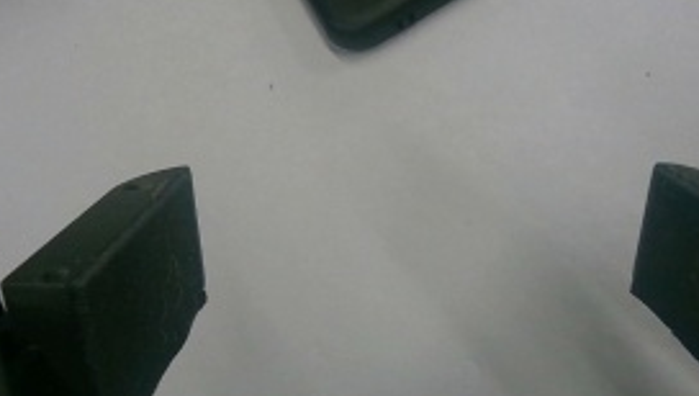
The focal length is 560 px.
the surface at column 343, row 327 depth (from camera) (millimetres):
144
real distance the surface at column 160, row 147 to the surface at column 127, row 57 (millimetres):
48
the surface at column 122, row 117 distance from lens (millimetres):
204
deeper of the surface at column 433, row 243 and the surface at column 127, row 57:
surface at column 127, row 57
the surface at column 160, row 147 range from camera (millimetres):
191
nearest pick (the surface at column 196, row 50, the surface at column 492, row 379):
surface at column 492, row 379
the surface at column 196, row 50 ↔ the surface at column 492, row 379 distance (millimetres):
151
